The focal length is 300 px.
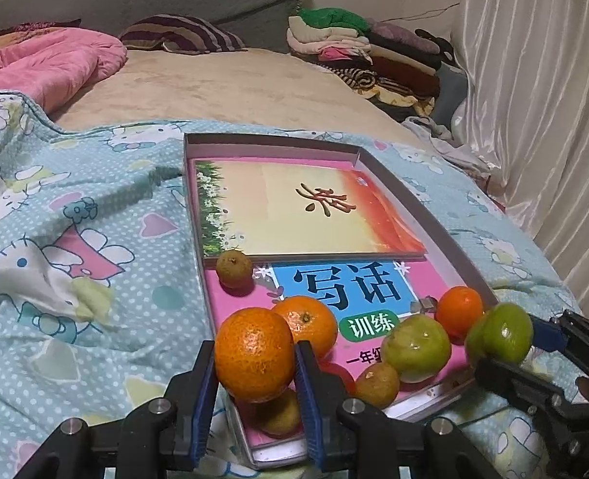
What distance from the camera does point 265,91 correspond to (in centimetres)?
64.3

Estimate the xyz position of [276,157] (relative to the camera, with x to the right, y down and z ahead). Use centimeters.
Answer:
(-1.9, -9.4, 33.3)

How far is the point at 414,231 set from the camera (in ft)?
0.966

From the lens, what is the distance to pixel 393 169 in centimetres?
43.1

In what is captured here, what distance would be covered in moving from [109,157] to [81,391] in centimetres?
25.6

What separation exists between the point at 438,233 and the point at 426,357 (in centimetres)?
16.4

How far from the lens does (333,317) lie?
6.02 inches

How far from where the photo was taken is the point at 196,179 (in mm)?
259

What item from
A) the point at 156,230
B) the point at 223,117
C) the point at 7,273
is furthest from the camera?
the point at 223,117

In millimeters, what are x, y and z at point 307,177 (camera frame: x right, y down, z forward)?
(15, -65, 309)

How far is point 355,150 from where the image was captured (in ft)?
1.249

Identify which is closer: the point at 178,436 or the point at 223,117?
the point at 178,436

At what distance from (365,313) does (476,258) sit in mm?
193

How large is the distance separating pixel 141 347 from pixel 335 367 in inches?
3.99

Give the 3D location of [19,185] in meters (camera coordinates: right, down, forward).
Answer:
(-0.276, -0.067, 0.204)

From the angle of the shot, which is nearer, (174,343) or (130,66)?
(174,343)

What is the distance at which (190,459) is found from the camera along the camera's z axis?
2.19 inches

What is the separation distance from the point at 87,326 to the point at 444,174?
0.561m

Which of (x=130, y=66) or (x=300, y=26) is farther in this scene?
(x=300, y=26)

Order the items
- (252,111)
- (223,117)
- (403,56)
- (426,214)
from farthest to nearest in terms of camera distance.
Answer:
(403,56), (252,111), (223,117), (426,214)

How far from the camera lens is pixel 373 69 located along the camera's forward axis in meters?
1.440

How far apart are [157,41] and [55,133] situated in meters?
1.126

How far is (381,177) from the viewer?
1.146 feet
